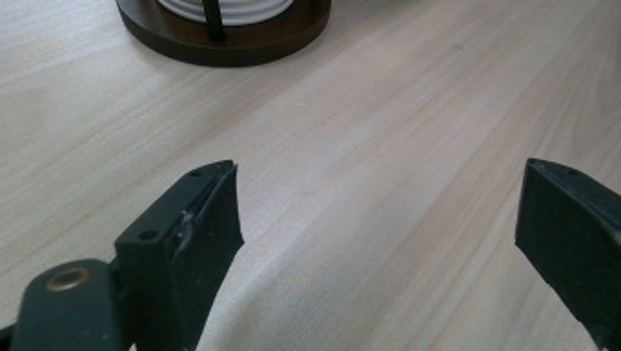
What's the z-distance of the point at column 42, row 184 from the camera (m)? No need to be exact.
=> 0.14
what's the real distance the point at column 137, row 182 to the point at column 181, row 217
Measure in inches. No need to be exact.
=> 3
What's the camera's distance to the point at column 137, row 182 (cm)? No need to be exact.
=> 15
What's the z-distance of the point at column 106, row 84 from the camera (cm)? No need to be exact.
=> 17
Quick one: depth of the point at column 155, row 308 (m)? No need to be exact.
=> 0.07
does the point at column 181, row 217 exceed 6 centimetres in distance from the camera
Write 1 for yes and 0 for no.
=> 1
